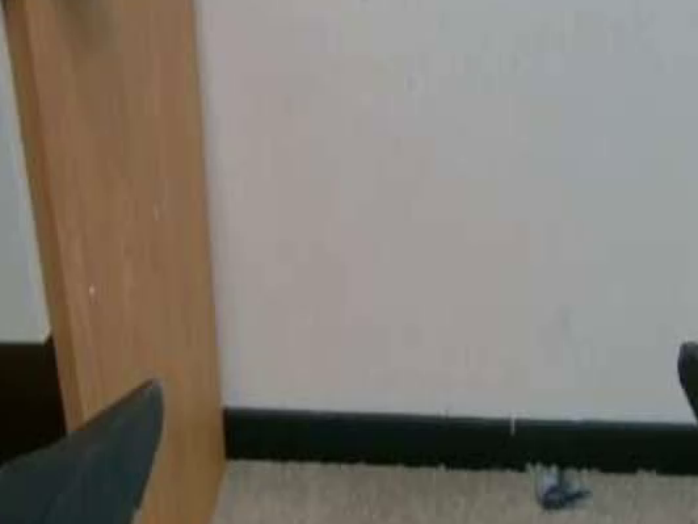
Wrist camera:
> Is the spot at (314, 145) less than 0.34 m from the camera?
no
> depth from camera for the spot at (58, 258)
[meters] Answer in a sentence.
From where the picture was taken, the spot at (58, 258) is about 0.409 m away.
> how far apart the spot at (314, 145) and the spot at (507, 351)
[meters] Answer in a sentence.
From the spot at (314, 145) to the spot at (507, 351) it is 0.321 m.
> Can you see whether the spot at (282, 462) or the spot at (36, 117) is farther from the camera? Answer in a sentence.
Between the spot at (282, 462) and the spot at (36, 117), the object deeper in the scene is the spot at (282, 462).
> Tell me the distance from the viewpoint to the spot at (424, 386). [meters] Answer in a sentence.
The depth at the spot at (424, 386) is 0.842 m.
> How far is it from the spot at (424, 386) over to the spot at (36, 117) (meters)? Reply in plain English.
Straight-line distance, the spot at (424, 386) to the spot at (36, 117): 0.570 m.
